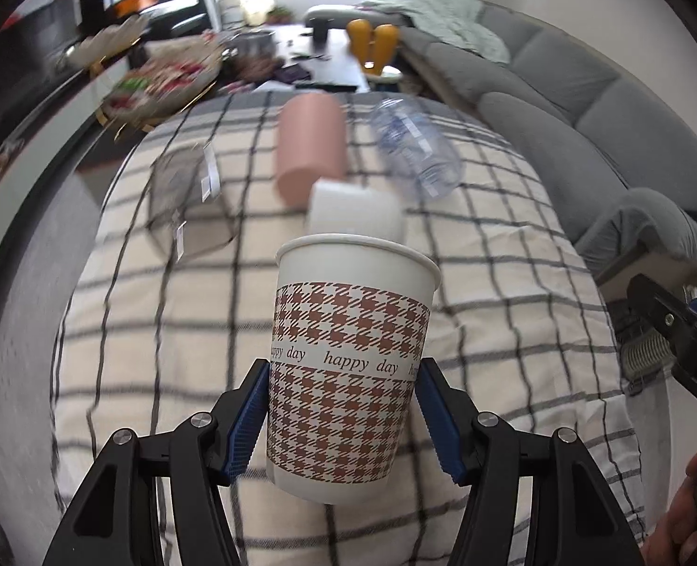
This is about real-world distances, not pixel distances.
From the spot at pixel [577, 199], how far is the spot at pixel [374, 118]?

623 millimeters.

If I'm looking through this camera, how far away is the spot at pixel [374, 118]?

278 millimeters.

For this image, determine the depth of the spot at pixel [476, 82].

896 millimeters.

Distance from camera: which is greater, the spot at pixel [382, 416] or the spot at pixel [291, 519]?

The spot at pixel [291, 519].

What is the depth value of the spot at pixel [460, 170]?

244 millimeters.

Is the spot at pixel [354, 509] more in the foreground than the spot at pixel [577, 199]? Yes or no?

Yes.

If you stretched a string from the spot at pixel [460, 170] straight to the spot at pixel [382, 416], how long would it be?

236 millimeters.

